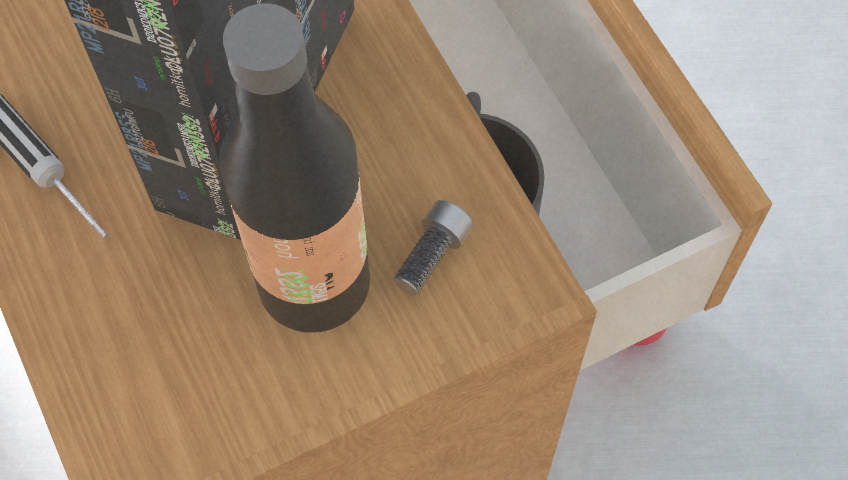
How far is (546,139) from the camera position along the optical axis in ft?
3.035

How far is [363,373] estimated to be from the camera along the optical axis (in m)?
0.685

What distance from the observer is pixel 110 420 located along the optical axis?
676 mm

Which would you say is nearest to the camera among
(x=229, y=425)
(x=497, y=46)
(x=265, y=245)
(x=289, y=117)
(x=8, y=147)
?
(x=289, y=117)

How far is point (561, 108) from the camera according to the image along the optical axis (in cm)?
93.6

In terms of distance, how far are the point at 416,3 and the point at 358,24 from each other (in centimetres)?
20.7

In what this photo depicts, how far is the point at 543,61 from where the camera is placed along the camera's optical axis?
0.932m

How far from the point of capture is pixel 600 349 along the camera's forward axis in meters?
0.837

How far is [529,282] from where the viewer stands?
2.316 feet

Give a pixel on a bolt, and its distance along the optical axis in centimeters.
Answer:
(433, 244), 69.4 centimeters

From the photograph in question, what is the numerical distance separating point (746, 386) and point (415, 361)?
60.0 centimetres

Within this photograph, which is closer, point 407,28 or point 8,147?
point 8,147

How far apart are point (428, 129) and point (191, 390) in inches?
7.69

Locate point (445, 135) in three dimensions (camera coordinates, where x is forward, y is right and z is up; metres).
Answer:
(0.744, 0.012, 0.058)

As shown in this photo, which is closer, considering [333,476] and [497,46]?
[333,476]

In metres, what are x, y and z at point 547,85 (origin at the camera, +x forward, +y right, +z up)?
(0.944, 0.088, 0.109)

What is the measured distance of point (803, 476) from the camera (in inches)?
46.06

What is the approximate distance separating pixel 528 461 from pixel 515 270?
258mm
